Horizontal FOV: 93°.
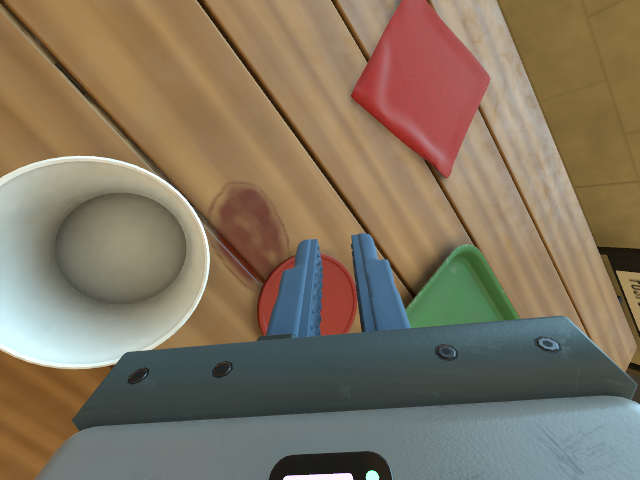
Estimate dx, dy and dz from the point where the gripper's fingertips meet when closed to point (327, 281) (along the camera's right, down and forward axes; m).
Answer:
(0.001, 0.046, 0.226)

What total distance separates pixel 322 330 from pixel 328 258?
9.2cm

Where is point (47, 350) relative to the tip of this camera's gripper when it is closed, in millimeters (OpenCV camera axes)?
(-173, 60, 21)

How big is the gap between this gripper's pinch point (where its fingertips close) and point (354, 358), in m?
0.097

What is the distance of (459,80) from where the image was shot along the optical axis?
0.481 meters

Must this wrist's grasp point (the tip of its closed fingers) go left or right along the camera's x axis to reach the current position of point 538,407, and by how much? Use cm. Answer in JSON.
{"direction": "right", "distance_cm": 2.9}

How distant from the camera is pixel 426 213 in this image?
0.467 m

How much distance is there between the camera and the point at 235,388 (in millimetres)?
66

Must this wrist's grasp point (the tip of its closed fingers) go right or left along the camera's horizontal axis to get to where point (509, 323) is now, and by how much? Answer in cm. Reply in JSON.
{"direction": "right", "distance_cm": 3.5}

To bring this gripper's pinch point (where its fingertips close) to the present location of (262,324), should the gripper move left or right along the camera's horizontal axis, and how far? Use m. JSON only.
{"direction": "left", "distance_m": 0.075}

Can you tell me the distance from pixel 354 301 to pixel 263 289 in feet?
0.414

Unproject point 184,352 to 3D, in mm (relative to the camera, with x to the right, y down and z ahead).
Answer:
(-34, 29, 78)

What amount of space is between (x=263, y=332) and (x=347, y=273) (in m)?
0.128

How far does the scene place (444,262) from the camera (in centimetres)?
45.9

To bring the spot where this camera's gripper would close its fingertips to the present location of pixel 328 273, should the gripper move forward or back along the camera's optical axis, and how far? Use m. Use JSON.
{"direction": "forward", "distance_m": 0.226}

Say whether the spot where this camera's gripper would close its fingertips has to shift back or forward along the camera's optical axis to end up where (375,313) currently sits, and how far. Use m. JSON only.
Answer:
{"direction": "back", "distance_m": 0.064}

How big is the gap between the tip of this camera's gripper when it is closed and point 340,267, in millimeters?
234

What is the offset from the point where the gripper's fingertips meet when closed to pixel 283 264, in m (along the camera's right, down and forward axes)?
(-0.052, 0.022, 0.198)

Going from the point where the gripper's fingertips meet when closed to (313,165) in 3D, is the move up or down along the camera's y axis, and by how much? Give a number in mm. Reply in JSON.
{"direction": "up", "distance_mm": 100}

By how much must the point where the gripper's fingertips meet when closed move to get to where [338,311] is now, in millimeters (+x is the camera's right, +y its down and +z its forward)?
(15, 86, 235)
